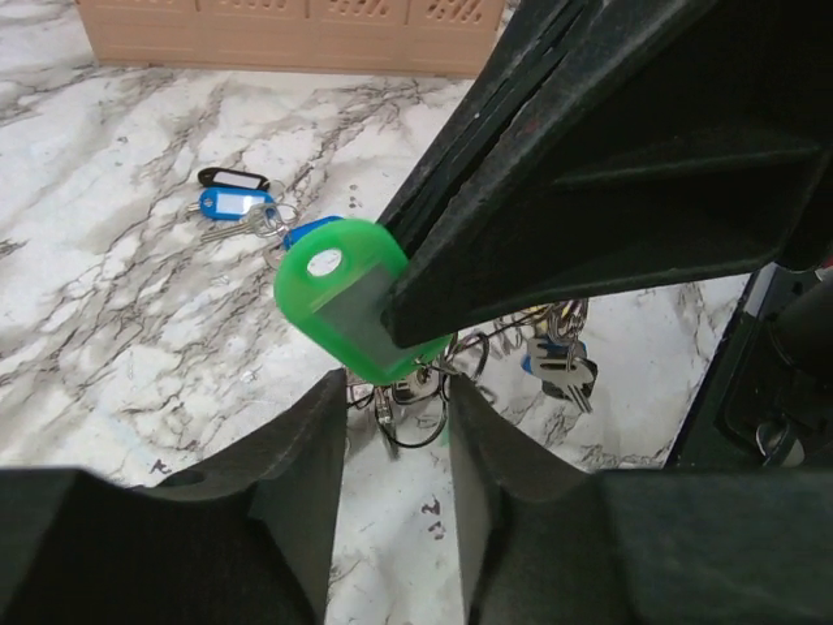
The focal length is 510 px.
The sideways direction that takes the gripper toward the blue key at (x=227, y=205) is left.
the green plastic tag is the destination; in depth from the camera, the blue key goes closer
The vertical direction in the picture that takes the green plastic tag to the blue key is up.
